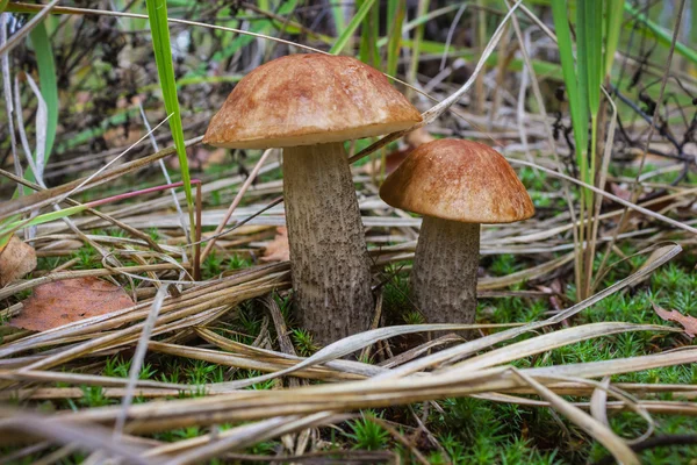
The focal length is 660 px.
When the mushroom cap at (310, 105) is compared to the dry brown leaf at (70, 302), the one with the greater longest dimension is the mushroom cap.
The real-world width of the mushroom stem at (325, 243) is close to 3.3 cm.
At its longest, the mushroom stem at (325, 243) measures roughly 8.6 cm.
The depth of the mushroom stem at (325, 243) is 29.5 cm.
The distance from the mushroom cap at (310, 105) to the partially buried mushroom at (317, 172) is 4.7 cm.
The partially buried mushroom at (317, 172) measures 8.6 cm across.
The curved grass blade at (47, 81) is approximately 0.9 cm in width.
